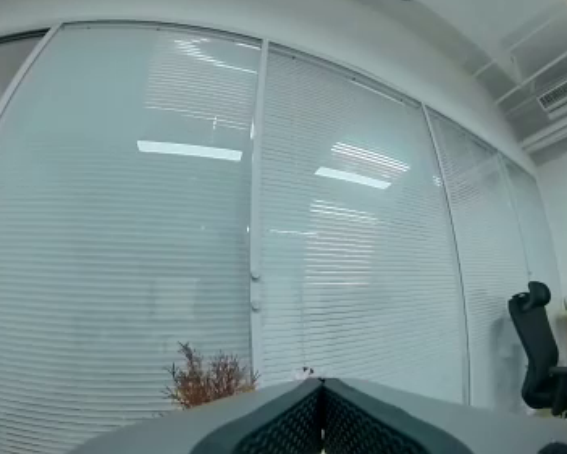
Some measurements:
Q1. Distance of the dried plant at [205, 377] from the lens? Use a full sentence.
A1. The distance between the lens and the dried plant at [205, 377] is 0.438 meters.

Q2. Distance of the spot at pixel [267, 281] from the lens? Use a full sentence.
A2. The distance between the lens and the spot at pixel [267, 281] is 0.771 meters.

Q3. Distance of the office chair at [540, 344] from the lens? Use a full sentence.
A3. The distance between the lens and the office chair at [540, 344] is 0.828 meters.

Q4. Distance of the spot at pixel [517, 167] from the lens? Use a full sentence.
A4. The distance between the lens and the spot at pixel [517, 167] is 1.904 meters.

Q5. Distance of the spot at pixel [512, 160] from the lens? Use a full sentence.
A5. The distance between the lens and the spot at pixel [512, 160] is 1.876 meters.

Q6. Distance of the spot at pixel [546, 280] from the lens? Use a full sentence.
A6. The distance between the lens and the spot at pixel [546, 280] is 1.502 meters.

